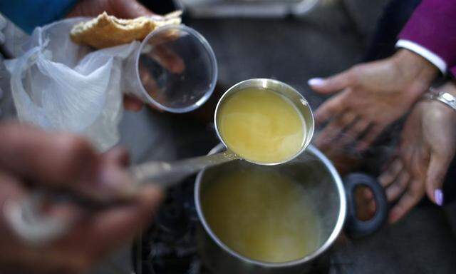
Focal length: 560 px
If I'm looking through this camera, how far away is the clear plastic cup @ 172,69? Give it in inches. Roughly 29.2 inches.
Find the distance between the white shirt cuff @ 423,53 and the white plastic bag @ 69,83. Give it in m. My estimate is 0.476 meters.
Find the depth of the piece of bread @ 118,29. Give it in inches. 25.3 inches or so.
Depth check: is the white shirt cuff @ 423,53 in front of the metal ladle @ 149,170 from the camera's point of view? Nope.
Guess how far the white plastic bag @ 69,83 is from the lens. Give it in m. Depth: 0.634 meters.
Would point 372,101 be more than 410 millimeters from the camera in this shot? Yep.
